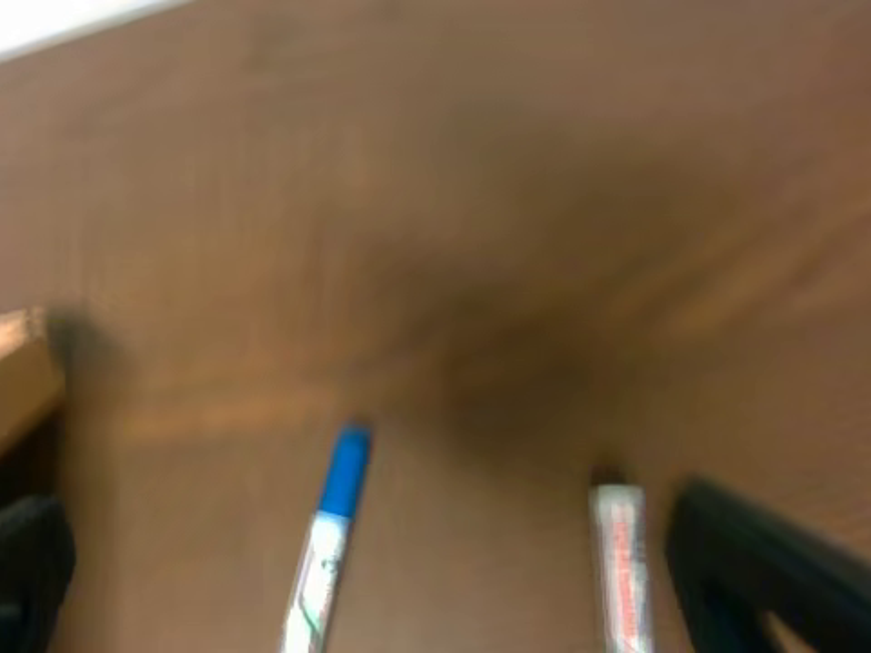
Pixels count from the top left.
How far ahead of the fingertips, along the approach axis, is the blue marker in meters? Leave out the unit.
0.090

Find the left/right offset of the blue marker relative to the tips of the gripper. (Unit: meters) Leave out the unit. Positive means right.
-0.018

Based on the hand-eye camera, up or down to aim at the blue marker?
down

